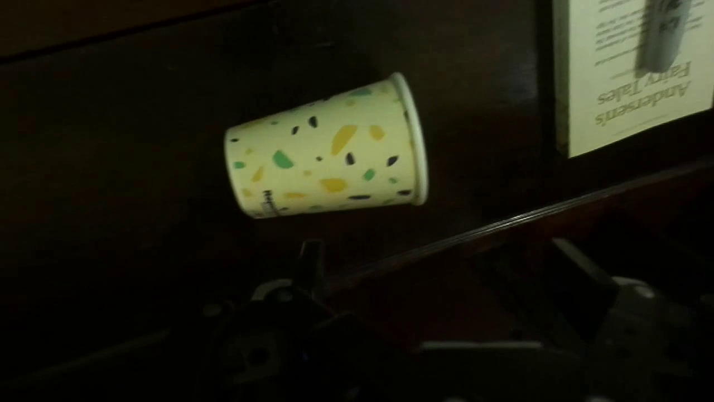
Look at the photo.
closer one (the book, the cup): the cup
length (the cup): 0.110 m
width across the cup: 0.064 m
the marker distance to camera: 0.287 m
